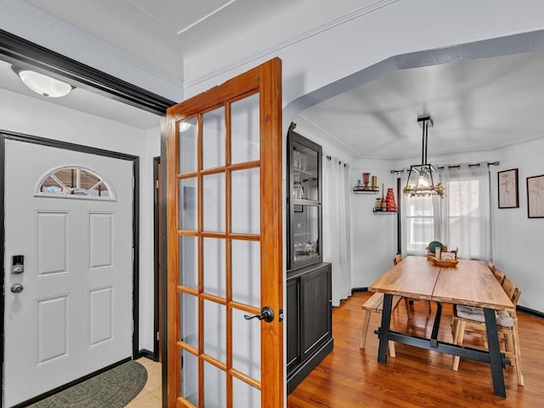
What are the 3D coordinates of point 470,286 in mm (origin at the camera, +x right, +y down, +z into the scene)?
(1844, 762, 2621)

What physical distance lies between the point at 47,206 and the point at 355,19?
2.56m

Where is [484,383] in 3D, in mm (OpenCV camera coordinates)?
(1781, 1507, 2367)

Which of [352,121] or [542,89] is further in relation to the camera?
[352,121]

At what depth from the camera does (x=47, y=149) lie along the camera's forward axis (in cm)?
242

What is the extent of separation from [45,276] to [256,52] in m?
2.33

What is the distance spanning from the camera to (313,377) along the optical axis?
2552mm

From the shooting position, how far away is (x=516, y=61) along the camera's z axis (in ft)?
6.56

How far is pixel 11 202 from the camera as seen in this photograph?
221 cm

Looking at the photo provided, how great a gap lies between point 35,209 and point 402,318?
416cm

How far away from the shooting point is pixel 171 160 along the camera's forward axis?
1.90 m

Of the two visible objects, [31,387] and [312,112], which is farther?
[312,112]

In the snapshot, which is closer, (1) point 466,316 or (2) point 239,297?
(2) point 239,297

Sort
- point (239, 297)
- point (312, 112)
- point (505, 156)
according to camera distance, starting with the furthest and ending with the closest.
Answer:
point (505, 156) > point (312, 112) > point (239, 297)

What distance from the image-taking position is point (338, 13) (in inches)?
54.9

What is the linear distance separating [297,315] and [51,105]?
2.66 meters

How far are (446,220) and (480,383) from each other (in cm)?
306

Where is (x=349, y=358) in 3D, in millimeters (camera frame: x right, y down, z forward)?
(767, 1527, 2844)

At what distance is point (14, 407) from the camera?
86.9 inches

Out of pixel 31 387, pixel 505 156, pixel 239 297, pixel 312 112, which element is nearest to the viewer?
pixel 239 297

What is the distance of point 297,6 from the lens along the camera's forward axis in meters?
1.52

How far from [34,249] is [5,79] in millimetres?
1221

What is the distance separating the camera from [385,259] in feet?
17.8
